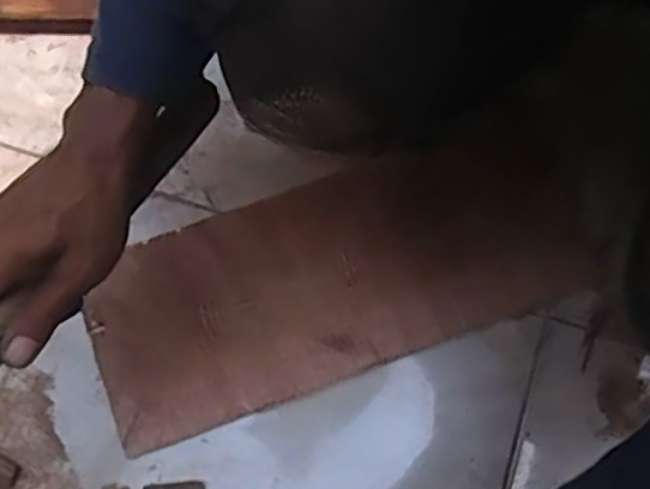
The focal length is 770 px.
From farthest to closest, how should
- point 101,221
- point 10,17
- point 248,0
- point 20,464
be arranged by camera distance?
1. point 10,17
2. point 20,464
3. point 101,221
4. point 248,0

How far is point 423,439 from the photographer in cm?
61.1

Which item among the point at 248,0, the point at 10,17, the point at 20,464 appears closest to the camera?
the point at 248,0

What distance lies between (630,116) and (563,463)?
28.8cm

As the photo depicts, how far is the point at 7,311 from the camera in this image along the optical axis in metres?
0.400

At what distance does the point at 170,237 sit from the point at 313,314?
0.130 m

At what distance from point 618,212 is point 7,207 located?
1.557 feet

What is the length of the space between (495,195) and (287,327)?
208mm

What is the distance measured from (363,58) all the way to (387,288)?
1.072 feet

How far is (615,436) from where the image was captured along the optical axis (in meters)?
0.606

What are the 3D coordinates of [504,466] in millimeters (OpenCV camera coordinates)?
(141, 175, 601)

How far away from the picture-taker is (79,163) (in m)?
0.400

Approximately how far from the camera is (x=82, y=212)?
39.4cm

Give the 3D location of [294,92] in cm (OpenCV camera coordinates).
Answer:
(-1.3, -6.3, 32.3)

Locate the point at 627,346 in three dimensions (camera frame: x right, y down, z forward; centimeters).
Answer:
(24.8, 8.4, 62.8)

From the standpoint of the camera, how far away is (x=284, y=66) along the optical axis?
316 mm

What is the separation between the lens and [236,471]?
0.593 metres

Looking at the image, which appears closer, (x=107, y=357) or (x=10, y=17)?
(x=107, y=357)

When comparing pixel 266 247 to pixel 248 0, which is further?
pixel 266 247

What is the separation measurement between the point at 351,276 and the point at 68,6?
1.083 ft

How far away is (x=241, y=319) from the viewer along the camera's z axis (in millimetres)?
612

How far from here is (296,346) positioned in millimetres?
608
